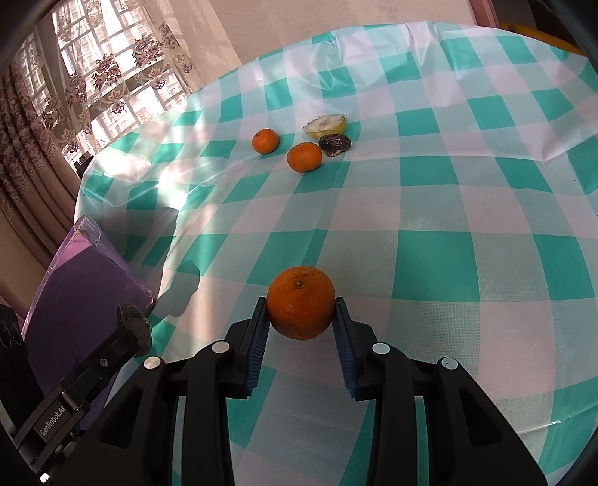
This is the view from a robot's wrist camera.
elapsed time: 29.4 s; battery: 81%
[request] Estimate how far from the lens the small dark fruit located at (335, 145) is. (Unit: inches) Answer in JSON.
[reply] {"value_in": 10.0}
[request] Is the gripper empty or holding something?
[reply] Holding something
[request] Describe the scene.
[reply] A black two-fingered gripper holds a small orange fruit over a surface covered with a teal and white checked cloth. Farther back are two more orange fruits, a dark wrinkled item and a pale yellow piece that looks cut. Sunlight comes through a window with patterned curtains on the left.
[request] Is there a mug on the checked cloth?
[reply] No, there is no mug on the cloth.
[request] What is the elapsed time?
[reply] 29.4 s
